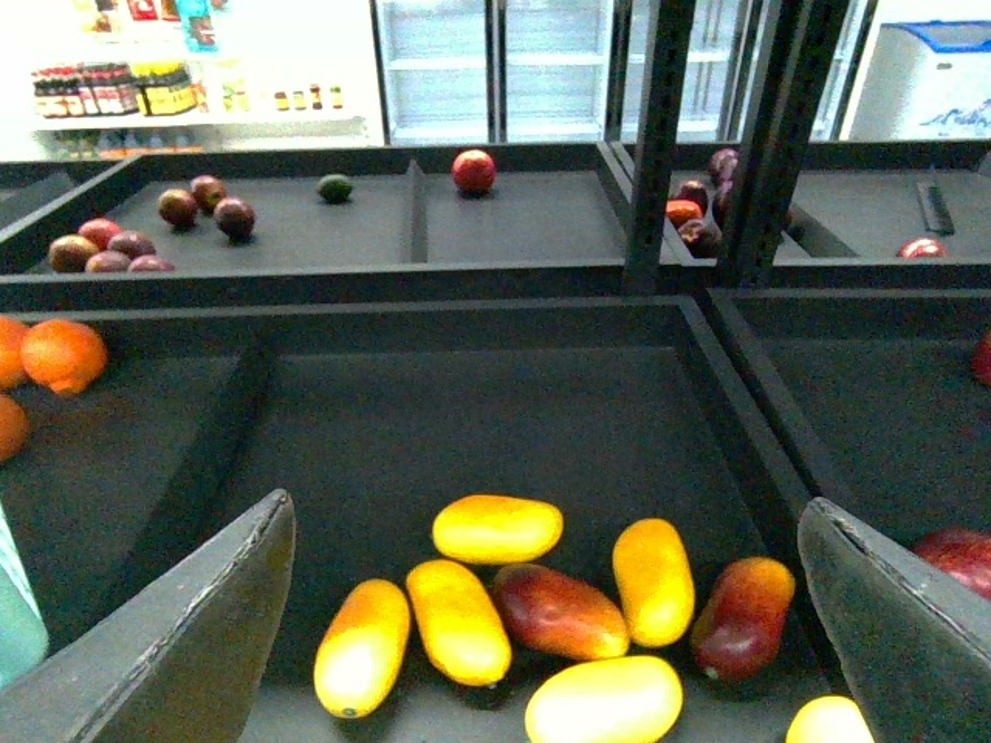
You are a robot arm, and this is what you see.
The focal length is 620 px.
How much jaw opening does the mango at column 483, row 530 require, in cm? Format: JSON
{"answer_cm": 6.6}
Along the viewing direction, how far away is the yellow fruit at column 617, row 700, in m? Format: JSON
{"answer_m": 0.443}
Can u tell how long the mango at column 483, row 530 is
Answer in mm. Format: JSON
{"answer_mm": 123}
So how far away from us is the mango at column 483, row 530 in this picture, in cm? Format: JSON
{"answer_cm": 57.8}
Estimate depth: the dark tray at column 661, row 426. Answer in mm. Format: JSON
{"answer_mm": 767}
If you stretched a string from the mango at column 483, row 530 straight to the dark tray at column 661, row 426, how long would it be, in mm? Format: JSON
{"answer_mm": 300}
